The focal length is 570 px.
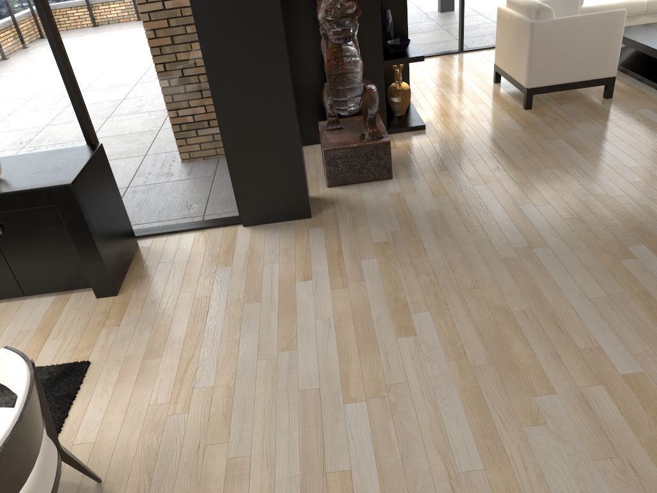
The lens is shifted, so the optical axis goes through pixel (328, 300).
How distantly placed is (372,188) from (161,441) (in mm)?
2556

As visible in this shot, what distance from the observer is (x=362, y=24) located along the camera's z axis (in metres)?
4.61

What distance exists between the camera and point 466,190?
13.3 ft

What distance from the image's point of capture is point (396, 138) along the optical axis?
16.6 ft

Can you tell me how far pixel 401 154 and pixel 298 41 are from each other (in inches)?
49.3

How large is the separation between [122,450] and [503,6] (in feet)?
17.5

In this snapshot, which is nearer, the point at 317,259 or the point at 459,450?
the point at 459,450

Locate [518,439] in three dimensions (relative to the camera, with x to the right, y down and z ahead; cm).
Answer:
(75, 55, 223)

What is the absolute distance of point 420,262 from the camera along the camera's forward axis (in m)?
3.36

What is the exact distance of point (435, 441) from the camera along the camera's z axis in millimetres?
2275

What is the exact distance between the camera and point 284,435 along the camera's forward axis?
2.39 meters

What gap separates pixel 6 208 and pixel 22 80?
0.92 meters

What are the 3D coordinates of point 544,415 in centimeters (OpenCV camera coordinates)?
(88, 47, 232)

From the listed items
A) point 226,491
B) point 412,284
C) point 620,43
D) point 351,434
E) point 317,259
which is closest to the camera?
point 226,491

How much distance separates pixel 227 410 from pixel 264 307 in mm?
772

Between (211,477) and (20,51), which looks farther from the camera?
(20,51)

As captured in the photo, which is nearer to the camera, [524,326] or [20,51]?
[524,326]

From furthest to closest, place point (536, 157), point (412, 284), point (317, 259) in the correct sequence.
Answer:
point (536, 157) → point (317, 259) → point (412, 284)

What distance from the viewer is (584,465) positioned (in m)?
2.11

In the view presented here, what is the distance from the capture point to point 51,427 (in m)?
2.05

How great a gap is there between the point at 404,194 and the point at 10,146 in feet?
8.74

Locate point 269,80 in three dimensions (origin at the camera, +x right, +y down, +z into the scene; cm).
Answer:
(-36, -134, 344)

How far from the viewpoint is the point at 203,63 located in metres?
3.46
